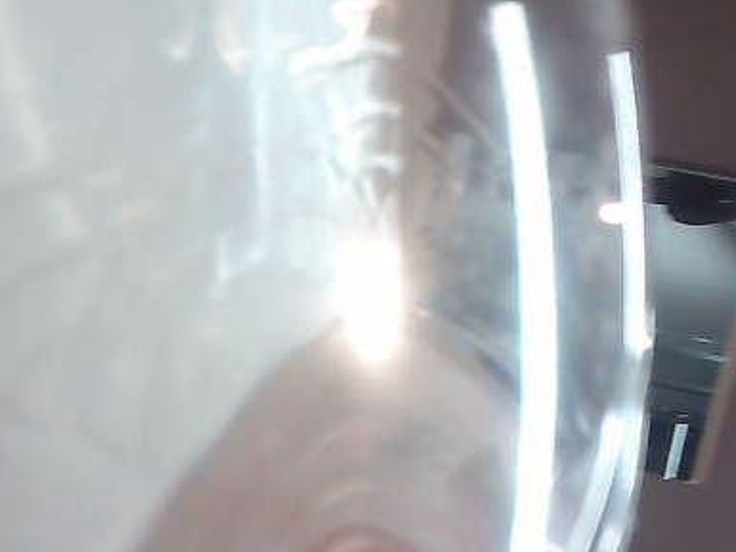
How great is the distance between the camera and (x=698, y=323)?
1.729 feet

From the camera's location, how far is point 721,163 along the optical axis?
1.651 ft

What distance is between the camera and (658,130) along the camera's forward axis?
512mm

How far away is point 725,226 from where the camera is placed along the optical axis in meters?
0.51

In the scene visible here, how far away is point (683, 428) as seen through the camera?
0.54 meters

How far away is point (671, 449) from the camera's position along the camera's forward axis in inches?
21.57

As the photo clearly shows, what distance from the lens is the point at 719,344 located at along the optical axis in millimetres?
525

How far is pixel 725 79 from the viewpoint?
49.3cm

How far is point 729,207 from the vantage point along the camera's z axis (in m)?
0.51
